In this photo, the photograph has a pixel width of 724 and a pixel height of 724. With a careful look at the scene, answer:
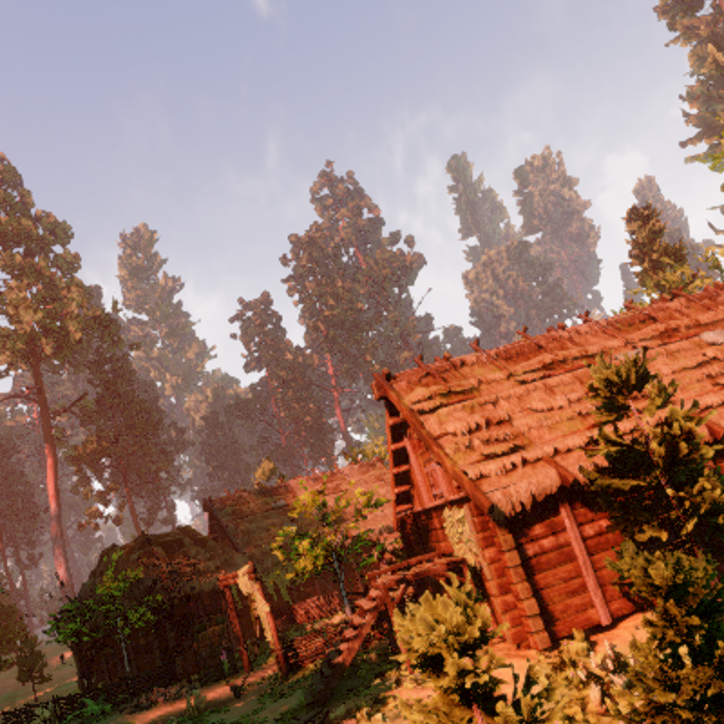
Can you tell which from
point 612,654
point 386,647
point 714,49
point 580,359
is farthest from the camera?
point 714,49

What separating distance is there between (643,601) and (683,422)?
16.4ft

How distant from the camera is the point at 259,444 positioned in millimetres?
74350

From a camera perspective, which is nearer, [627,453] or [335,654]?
[627,453]

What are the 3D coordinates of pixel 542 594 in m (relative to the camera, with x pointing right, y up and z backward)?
(4.11, -5.39, -12.87)

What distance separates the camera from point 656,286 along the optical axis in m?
52.2

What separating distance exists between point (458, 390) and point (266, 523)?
18876 millimetres

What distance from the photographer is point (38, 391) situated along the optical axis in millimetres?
60296

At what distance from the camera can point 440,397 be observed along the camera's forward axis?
17.0 m

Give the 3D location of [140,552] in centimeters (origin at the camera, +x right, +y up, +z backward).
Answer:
(-997, -865, -2453)

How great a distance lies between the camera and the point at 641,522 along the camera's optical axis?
1208 centimetres

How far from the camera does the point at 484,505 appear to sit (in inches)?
498

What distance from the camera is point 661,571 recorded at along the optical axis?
471cm

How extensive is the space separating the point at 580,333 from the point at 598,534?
25.2ft

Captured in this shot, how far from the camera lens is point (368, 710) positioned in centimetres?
1099

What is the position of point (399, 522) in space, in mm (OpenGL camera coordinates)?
(1318, -5919, -20491)

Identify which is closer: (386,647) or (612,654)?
(612,654)

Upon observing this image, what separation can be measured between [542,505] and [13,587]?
65.0 meters

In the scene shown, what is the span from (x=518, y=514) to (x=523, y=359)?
20.8 ft

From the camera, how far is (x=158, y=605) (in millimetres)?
20855

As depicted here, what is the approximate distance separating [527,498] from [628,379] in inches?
132

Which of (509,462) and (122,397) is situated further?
(122,397)

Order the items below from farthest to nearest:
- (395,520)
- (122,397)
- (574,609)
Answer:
1. (122,397)
2. (395,520)
3. (574,609)
